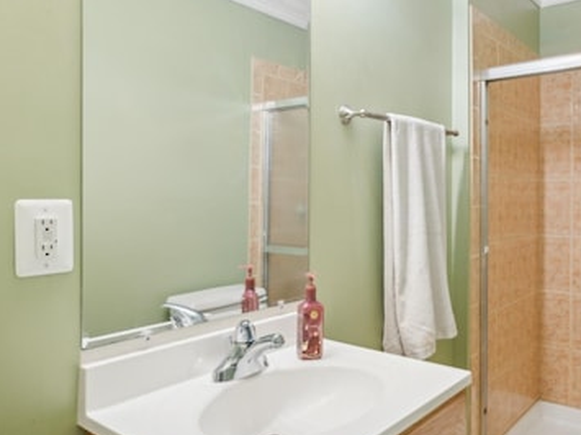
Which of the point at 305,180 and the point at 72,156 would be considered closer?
the point at 72,156

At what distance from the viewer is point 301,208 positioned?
1.40 m

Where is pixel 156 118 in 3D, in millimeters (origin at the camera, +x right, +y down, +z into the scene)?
(-282, -215, 1115)

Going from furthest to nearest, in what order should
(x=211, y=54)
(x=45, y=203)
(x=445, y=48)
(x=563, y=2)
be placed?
(x=563, y=2) > (x=445, y=48) > (x=211, y=54) > (x=45, y=203)

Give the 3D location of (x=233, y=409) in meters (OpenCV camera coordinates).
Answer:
(-0.12, 0.41, 1.10)

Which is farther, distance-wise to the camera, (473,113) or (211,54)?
(473,113)

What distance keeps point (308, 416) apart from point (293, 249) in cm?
43

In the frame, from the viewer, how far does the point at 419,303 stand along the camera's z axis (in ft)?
5.34

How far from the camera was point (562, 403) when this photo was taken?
265 centimetres

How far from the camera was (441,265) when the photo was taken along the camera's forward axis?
1.73 metres

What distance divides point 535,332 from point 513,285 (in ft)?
1.68

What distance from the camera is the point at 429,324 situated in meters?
1.64

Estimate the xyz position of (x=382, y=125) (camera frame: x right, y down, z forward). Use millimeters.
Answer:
(313, -312, 1631)

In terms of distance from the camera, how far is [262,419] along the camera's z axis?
115 centimetres

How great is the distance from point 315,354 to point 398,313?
0.47 m

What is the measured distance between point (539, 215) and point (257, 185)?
82.0 inches

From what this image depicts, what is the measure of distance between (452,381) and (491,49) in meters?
1.64

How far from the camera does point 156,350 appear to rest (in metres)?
1.10

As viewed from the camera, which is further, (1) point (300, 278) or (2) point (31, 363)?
(1) point (300, 278)

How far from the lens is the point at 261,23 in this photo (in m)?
1.30

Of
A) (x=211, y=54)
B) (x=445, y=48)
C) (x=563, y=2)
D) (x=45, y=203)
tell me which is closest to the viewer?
(x=45, y=203)

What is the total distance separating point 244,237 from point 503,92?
1635 millimetres

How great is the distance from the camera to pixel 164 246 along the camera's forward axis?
1152mm
